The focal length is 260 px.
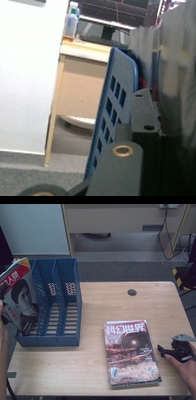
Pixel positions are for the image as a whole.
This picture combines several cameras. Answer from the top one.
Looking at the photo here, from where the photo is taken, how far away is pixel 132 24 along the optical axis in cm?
178.5

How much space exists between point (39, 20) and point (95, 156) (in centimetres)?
120.8

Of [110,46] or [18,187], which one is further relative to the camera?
[110,46]

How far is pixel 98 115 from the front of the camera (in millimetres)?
236

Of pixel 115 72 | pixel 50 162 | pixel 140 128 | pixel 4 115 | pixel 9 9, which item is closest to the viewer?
pixel 140 128

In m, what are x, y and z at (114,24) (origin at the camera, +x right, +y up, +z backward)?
(0.115, 0.513, -1.777)

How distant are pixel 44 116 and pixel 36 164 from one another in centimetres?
31.1

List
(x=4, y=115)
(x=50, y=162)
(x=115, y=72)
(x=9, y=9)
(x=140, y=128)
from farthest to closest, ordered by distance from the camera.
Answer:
(x=50, y=162)
(x=4, y=115)
(x=9, y=9)
(x=115, y=72)
(x=140, y=128)

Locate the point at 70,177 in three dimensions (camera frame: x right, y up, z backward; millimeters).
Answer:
(-154, -458, -1511)

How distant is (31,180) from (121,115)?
54.53 inches

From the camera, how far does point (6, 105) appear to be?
1443 millimetres

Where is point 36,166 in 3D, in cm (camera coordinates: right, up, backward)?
(-35.6, -39.8, -156.6)

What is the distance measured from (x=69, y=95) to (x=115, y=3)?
2.423ft

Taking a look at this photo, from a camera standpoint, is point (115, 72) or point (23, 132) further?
point (23, 132)

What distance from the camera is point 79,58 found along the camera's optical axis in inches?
55.50

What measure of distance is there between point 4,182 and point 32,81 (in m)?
0.539

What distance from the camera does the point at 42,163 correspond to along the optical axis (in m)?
1.579

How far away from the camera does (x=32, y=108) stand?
146.0 centimetres

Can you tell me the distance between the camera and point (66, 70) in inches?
56.19

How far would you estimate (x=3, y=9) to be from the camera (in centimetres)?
128.8

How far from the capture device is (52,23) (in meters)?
1.328

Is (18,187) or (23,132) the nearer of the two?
(18,187)

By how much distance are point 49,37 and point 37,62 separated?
14.4 centimetres
